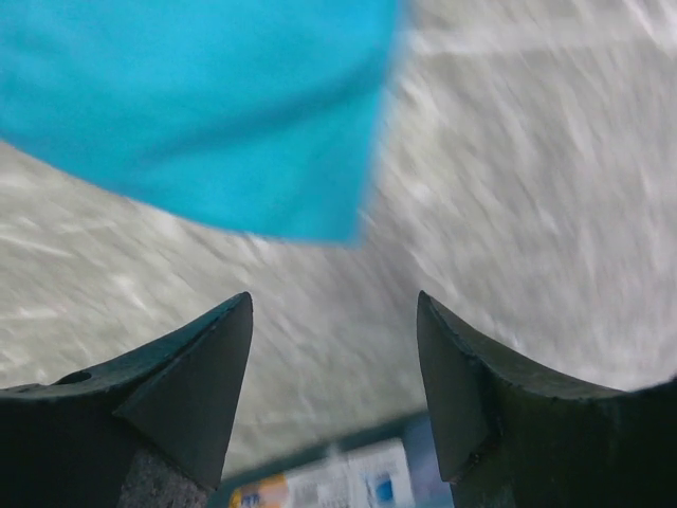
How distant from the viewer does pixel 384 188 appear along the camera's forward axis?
21.1 centimetres

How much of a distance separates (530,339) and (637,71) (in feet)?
0.540

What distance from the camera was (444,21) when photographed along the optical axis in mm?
177

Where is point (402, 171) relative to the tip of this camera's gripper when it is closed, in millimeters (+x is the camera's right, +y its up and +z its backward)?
(33, 58, -59)

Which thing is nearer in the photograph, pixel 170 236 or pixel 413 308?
pixel 170 236

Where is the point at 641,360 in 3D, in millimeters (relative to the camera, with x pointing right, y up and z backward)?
(212, -78, -296)

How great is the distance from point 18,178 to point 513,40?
0.233 m

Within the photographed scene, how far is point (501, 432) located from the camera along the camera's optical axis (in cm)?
6.6

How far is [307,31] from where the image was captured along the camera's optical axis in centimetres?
17.2

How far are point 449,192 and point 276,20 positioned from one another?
11.4cm

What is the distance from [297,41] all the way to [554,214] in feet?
0.530

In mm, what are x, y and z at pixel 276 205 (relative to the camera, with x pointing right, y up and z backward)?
(-35, 23, -209)

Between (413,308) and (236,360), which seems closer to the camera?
(236,360)

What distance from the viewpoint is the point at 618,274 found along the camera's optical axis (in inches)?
10.05

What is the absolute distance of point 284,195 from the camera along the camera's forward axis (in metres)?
0.207

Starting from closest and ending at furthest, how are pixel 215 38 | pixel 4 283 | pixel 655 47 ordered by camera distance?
1. pixel 215 38
2. pixel 655 47
3. pixel 4 283

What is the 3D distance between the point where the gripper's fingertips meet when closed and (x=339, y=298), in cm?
9.2

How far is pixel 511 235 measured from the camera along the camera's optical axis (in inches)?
9.17

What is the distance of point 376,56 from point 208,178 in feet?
0.311

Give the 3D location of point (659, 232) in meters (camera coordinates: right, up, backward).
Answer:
(0.185, 0.012, -0.243)

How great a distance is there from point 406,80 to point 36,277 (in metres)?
0.211

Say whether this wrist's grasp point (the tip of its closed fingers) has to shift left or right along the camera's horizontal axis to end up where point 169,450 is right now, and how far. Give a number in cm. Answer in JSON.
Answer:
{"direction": "left", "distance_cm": 3.0}

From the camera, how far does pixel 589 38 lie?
18.7 cm

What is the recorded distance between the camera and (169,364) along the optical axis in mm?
86

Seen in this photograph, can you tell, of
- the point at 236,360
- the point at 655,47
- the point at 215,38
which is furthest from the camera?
the point at 655,47

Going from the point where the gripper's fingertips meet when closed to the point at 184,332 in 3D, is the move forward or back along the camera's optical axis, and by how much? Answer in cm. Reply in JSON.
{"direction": "back", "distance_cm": 4.3}

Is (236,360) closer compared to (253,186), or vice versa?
(236,360)
